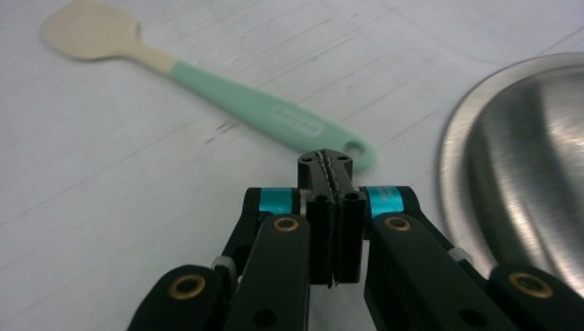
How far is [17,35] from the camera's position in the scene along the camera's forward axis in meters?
0.18

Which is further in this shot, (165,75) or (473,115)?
(165,75)

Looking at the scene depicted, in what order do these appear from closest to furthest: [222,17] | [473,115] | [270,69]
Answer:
[473,115] → [270,69] → [222,17]

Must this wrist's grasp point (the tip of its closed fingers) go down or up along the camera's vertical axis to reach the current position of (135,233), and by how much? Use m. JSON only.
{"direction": "down", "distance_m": 0.019}

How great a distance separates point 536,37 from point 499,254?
0.379ft

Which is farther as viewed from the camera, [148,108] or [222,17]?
[222,17]

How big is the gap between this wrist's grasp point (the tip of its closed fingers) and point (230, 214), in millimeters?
34

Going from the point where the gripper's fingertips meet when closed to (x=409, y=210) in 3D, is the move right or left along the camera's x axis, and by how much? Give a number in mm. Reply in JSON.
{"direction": "right", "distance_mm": 20}

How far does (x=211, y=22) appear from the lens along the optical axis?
0.556ft

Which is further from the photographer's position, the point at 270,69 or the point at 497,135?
the point at 270,69

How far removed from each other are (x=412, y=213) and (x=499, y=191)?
0.166ft

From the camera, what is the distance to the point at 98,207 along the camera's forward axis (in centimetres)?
11.8

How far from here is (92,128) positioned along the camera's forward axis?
138mm

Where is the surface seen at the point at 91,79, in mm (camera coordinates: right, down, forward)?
(-104, -45, 155)

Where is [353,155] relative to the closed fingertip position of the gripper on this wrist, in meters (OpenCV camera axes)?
(0.016, -0.011, 0.008)

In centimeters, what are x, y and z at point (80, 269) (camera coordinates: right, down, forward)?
(-7.6, 3.7, 10.6)

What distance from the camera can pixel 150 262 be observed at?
10.5 cm

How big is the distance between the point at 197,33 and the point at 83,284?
0.13 m

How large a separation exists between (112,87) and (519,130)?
0.18m

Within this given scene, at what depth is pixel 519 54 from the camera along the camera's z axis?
0.14 m

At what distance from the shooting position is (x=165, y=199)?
0.384ft

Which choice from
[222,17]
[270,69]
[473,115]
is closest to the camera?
[473,115]

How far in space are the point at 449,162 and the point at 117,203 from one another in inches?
5.12

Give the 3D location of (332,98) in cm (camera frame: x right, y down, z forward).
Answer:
(1.8, -3.0, 13.5)

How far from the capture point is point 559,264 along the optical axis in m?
0.09

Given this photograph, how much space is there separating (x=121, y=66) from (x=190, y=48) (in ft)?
0.12

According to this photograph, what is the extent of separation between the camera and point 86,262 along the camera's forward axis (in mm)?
108
